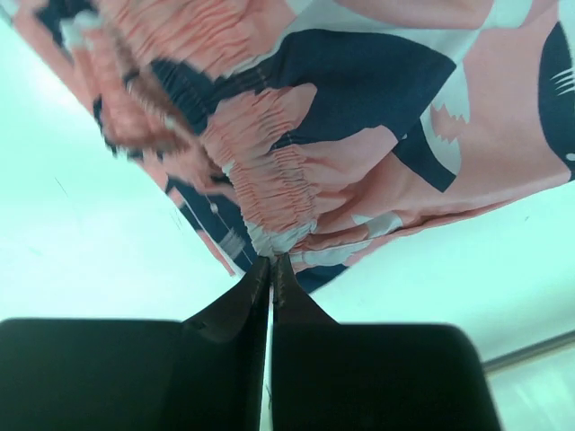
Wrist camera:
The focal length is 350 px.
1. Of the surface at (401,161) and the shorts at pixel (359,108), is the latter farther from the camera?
Nope
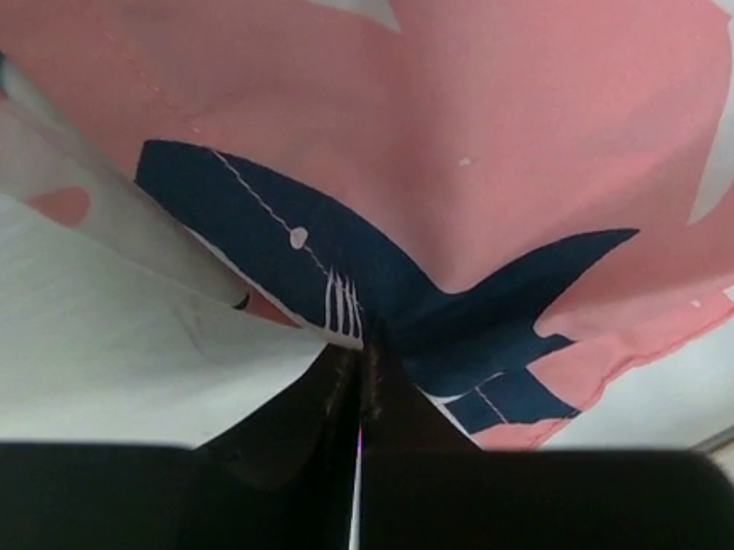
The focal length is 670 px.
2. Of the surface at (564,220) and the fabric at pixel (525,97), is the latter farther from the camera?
Nope
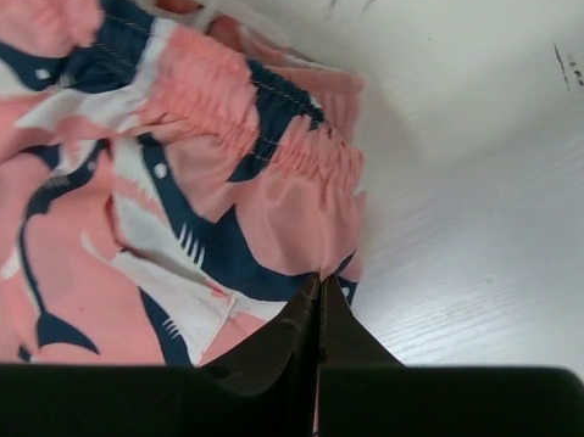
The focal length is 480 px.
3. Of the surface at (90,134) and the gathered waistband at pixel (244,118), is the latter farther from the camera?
Nope
